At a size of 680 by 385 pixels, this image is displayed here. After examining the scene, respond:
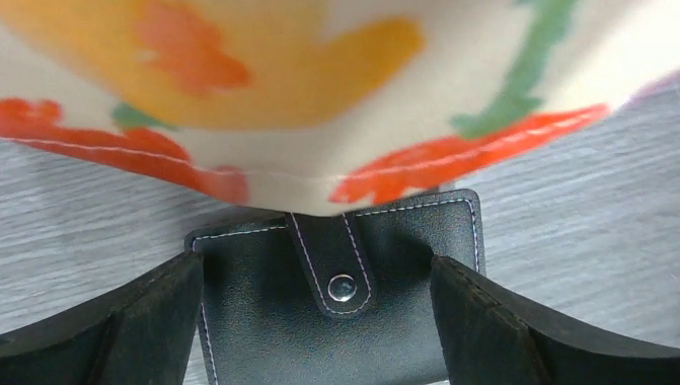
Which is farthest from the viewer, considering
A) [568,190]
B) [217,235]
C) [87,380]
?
[568,190]

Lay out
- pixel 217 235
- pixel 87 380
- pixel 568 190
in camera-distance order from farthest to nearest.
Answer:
pixel 568 190, pixel 217 235, pixel 87 380

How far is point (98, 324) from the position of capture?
8.2 cm

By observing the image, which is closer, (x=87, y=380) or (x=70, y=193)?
(x=87, y=380)

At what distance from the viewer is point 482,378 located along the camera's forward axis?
102 mm

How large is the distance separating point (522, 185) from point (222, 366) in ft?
0.434

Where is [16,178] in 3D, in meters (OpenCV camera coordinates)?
(-0.108, -0.005, 0.141)

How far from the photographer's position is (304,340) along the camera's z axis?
153mm

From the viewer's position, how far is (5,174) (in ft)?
0.461

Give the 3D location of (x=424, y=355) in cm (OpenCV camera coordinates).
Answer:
(3.1, 6.0, 16.1)

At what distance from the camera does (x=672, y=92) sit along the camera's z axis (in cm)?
17.6

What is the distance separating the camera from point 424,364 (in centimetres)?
16.2

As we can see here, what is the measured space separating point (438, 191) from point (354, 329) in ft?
0.190

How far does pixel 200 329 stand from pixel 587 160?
161mm

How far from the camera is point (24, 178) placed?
0.465ft

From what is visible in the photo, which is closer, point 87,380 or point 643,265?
point 87,380

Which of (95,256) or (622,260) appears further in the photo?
(622,260)

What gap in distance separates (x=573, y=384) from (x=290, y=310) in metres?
0.101

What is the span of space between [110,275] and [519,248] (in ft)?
0.521

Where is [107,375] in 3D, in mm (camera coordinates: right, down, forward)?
(-44, 35, 80)

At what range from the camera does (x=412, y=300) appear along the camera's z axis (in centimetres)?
15.6

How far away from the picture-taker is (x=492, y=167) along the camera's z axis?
0.558ft

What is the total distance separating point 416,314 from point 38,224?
136 mm
